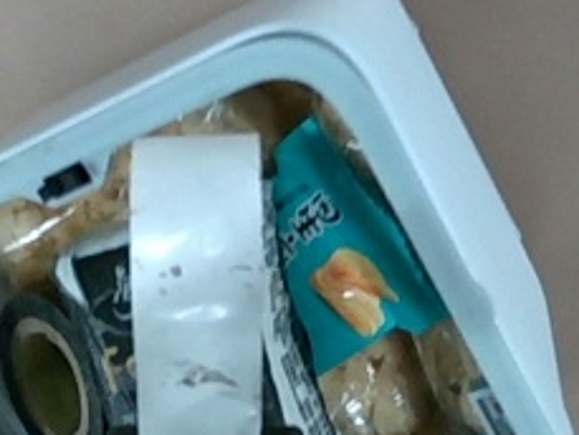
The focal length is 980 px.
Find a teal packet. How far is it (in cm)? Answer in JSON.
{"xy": [355, 281], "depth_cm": 23.8}
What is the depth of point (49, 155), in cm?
21.8
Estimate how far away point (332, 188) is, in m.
0.239
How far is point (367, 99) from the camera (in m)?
0.202
